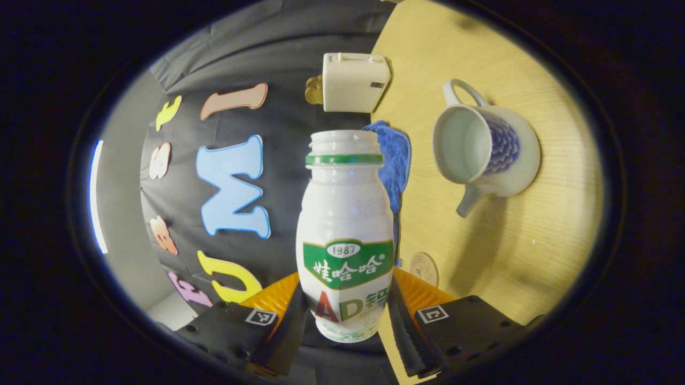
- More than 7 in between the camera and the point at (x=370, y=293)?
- no
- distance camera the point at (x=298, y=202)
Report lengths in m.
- 0.544 m, roughly.
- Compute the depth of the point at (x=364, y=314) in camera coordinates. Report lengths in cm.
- Maybe 8.5 cm.
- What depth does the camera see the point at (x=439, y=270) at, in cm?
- Estimated at 21.4 cm.
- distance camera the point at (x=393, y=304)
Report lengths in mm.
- It's roughly 82 mm from the lens.
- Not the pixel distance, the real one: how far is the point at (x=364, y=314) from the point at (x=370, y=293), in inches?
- They're about 1.0 in apart.
